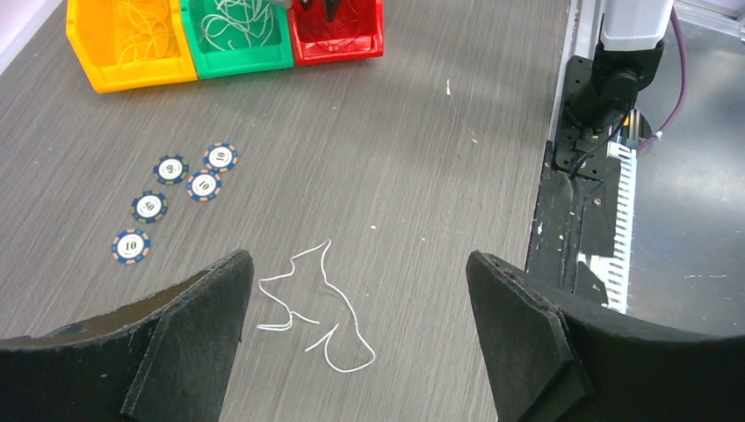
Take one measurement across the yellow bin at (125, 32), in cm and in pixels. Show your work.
Physical size ~ 12.2 cm
Edges: (73, 48), (184, 33)
Apparent size = sqrt((184 - 73)**2 + (48 - 33)**2) = 112 px
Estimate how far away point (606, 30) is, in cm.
39.6
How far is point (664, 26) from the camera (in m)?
0.378
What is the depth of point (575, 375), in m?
0.074
